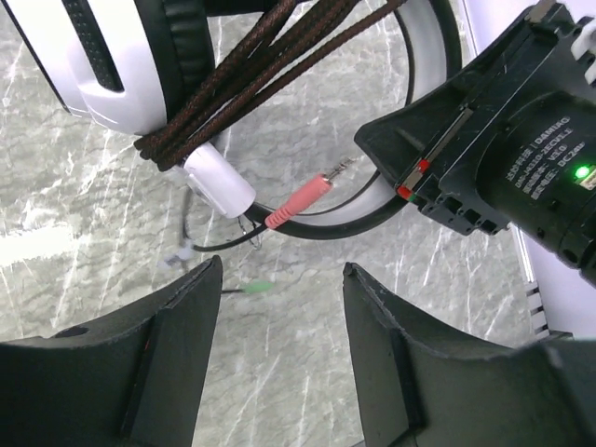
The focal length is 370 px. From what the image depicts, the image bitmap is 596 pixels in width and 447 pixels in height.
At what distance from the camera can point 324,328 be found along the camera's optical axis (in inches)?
15.31

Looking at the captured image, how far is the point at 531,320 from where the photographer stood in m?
0.535

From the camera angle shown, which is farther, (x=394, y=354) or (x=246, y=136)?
(x=246, y=136)

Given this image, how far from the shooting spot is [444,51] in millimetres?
194

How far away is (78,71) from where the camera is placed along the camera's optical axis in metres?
0.109

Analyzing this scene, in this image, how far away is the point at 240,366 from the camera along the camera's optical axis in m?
0.347

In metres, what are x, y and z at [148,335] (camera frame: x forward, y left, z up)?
(0.079, 0.032, -0.024)

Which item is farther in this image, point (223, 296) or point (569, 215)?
point (223, 296)

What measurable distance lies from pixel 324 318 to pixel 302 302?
32 mm

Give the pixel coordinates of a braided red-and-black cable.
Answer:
(242,84)

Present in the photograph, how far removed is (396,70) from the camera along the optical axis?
1.579 ft

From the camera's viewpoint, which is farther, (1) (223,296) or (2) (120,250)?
(1) (223,296)

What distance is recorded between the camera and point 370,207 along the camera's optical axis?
0.204 metres

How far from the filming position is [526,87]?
0.144 meters

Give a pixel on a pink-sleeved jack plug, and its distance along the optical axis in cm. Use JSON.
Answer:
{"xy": [300, 199], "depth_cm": 16.3}

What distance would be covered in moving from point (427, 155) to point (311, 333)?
0.261 meters

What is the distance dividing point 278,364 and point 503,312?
0.343 metres

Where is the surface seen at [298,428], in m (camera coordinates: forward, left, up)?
(0.363, -0.002, -0.203)

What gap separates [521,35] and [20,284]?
0.361m
